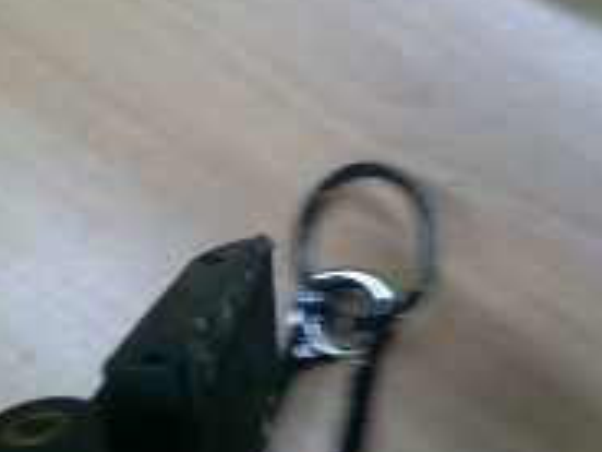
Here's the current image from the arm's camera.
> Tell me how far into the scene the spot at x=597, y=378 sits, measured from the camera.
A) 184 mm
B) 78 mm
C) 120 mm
C
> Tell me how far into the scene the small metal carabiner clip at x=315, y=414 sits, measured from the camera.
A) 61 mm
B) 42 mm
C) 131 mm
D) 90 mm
C
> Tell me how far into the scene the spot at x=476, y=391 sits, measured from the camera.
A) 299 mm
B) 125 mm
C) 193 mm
B
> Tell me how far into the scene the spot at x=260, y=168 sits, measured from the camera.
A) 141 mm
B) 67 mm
A
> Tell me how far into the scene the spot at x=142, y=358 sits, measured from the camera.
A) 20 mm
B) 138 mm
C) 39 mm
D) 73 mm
D
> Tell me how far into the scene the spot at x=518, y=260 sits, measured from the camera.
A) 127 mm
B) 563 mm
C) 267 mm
A
